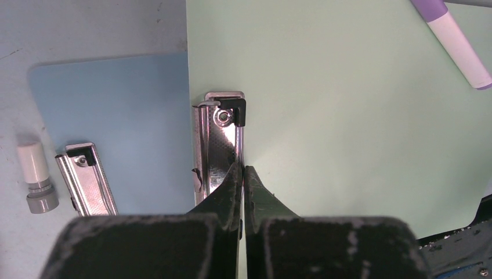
Please estimate the real-world length of the stamp, taking its longest visible dimension. A rough figure will do. Spell it out. Fifty-six millimetres
